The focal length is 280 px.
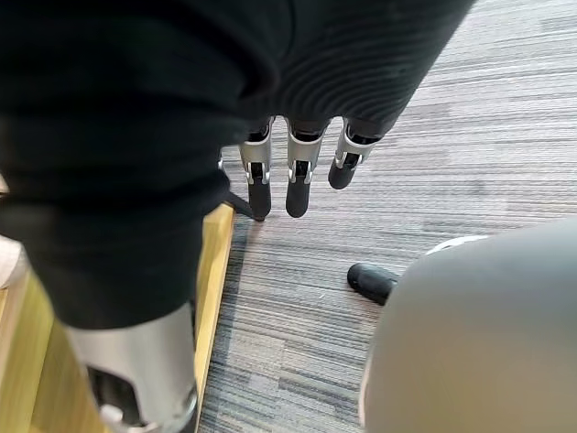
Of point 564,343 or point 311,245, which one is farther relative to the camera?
point 311,245

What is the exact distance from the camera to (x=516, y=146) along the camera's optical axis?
0.519 meters

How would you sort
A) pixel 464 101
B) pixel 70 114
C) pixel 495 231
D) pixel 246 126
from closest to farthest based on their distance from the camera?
1. pixel 70 114
2. pixel 246 126
3. pixel 495 231
4. pixel 464 101

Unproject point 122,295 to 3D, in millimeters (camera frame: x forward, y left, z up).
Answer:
(48, 29, -14)

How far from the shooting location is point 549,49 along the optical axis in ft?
1.760

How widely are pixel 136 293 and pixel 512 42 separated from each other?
0.788 m

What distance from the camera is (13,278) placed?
0.236m

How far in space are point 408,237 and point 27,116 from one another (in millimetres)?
583

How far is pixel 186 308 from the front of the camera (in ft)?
0.194

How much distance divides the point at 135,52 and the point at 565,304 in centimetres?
13.2

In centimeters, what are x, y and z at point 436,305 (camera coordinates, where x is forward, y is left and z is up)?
(11.0, -5.9, -3.5)

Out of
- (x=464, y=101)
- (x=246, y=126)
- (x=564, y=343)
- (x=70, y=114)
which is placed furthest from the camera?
(x=464, y=101)

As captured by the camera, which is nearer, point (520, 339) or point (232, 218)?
point (520, 339)

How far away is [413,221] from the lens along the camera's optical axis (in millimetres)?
553

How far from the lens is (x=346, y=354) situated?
21.14 inches

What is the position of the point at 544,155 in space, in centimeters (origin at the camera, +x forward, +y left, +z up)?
(49.9, -45.2, 10.8)

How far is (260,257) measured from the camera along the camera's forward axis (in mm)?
662

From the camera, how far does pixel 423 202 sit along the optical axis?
55.5 cm

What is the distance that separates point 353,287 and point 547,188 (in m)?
0.375

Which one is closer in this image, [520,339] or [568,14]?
[520,339]

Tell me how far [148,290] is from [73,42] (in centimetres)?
3.9

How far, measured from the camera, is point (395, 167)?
0.593 m

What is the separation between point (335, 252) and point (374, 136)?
50.6cm
